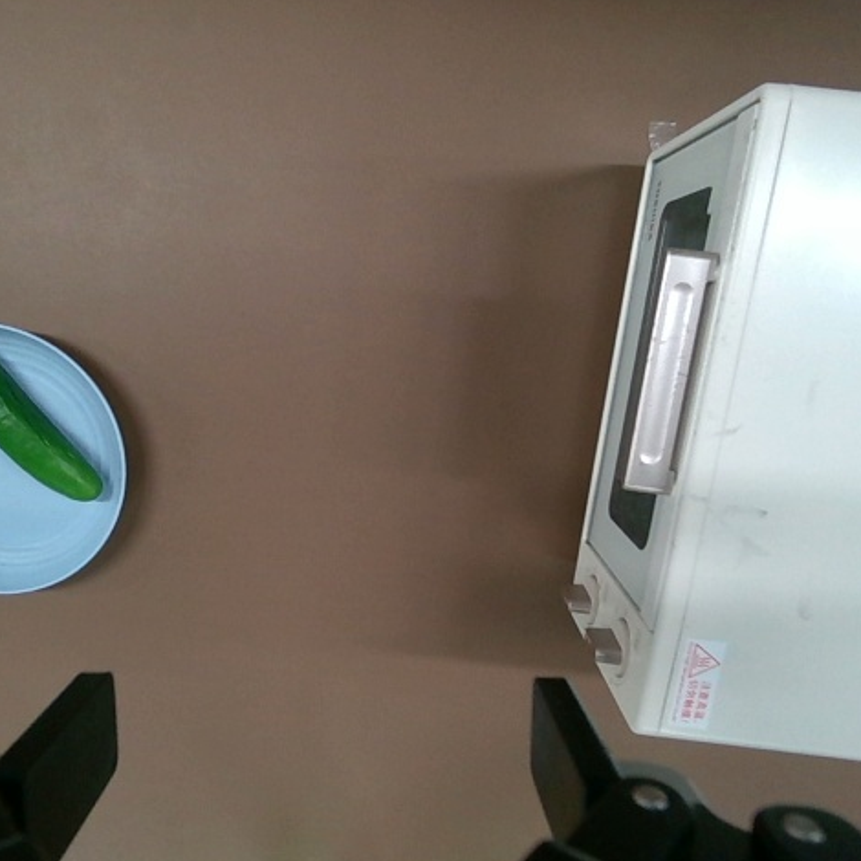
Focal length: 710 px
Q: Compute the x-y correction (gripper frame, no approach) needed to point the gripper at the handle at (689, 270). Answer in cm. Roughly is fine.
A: Right by 17 centimetres; up by 11 centimetres
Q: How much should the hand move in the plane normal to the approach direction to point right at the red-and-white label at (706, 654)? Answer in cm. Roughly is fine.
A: Right by 19 centimetres; down by 10 centimetres
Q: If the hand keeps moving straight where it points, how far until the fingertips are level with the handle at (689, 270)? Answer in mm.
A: About 234 millimetres
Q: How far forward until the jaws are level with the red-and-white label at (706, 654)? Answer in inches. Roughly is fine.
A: About 9 inches
